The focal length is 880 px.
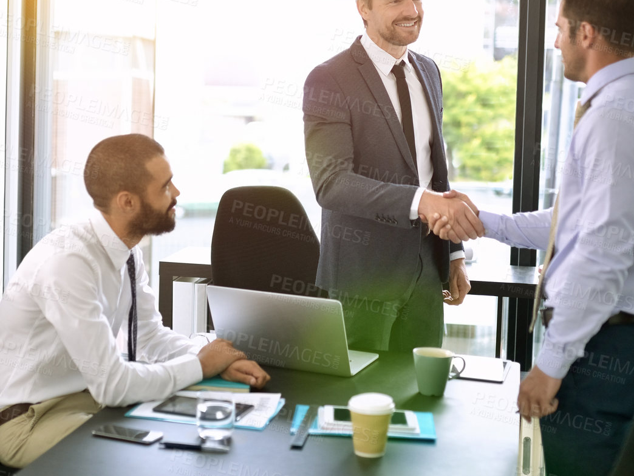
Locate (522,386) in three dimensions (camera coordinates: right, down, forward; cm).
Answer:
(43, 31, 183)

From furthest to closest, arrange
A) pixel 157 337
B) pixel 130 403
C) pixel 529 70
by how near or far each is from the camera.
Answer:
pixel 529 70, pixel 157 337, pixel 130 403

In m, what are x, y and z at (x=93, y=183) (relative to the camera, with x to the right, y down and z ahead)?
(-0.55, -0.13, 2.16)

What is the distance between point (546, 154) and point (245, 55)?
1345mm

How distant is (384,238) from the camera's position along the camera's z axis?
2.61m

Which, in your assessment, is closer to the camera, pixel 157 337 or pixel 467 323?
pixel 157 337

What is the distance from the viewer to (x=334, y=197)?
259 centimetres

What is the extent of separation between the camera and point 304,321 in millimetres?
1868

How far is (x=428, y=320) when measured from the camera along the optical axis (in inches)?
104

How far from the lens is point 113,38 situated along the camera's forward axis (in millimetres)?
3778

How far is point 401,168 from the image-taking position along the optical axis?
2646 millimetres

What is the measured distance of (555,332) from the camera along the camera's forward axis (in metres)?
1.84

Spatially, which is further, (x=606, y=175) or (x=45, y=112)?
(x=45, y=112)

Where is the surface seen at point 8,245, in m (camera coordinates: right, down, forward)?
(-1.27, 0.03, 3.60)

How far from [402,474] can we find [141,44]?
111 inches

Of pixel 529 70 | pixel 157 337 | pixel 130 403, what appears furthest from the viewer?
pixel 529 70

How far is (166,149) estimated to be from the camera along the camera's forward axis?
388 cm

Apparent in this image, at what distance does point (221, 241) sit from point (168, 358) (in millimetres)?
737

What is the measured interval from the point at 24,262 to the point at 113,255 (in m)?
0.21

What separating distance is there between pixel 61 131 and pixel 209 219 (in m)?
0.74

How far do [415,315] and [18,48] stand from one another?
2.06 m

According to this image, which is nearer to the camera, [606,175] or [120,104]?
[606,175]

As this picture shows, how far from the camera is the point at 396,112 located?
8.82 feet
